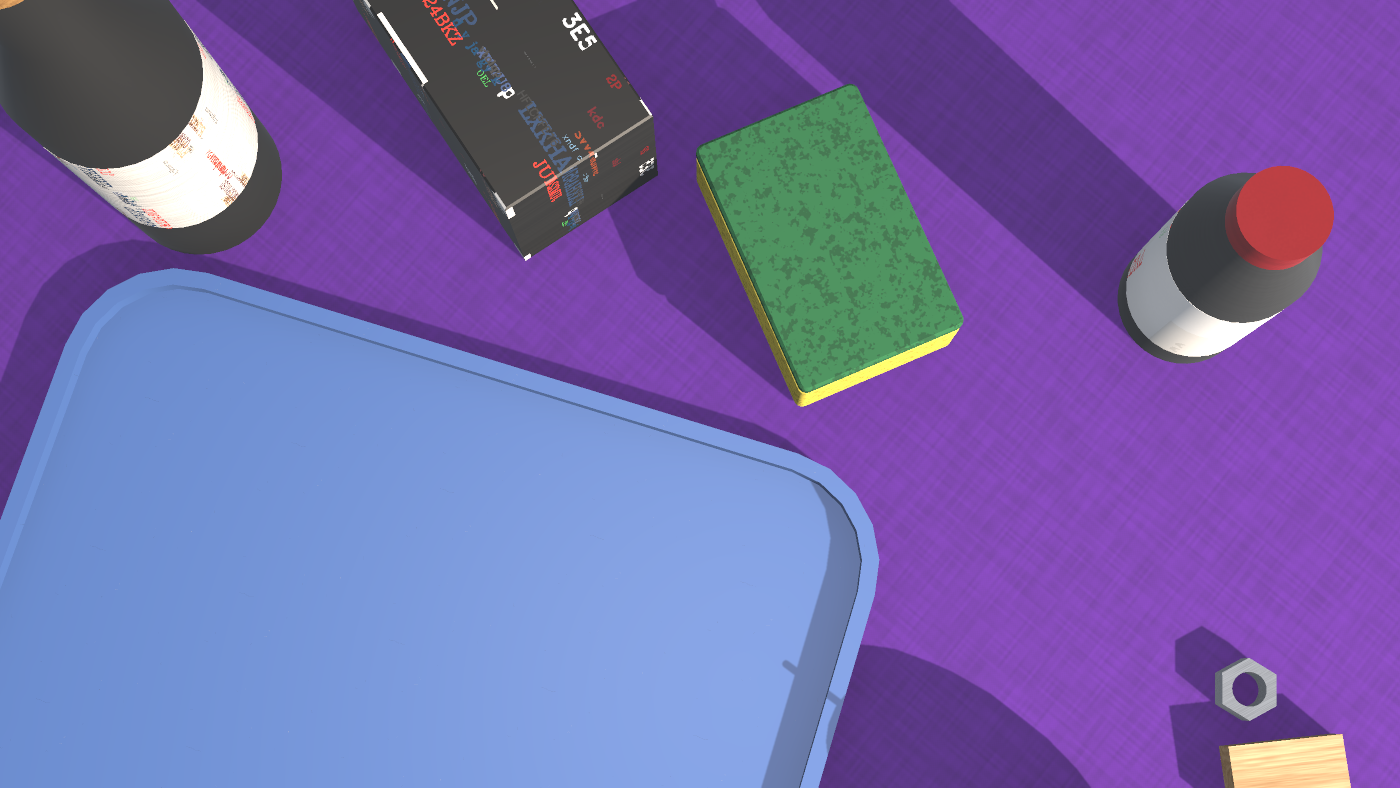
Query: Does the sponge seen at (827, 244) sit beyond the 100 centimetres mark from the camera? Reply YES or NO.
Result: NO
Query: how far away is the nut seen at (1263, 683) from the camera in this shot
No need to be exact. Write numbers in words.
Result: sixty-eight centimetres
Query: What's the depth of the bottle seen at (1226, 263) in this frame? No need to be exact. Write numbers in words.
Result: sixty centimetres
